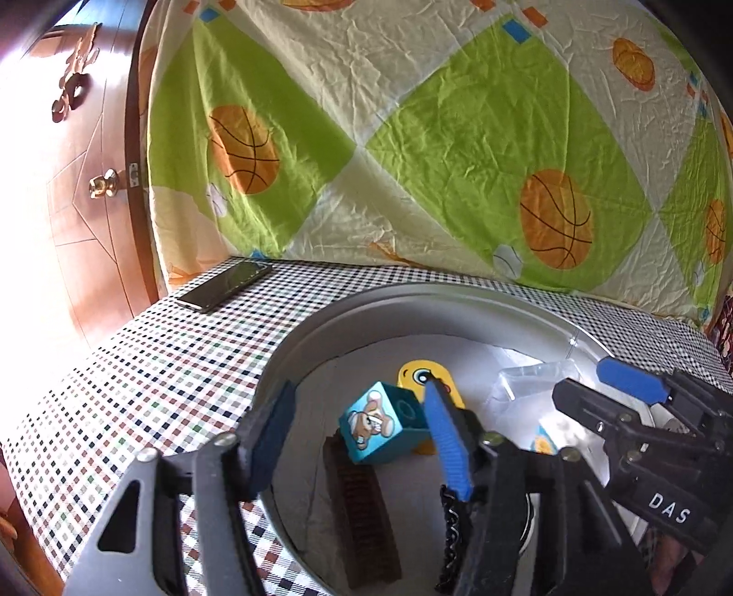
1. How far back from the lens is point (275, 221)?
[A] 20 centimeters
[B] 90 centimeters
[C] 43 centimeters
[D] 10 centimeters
C
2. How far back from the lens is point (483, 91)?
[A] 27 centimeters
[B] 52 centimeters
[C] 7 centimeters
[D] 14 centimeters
A
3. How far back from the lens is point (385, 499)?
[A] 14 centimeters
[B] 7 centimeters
A
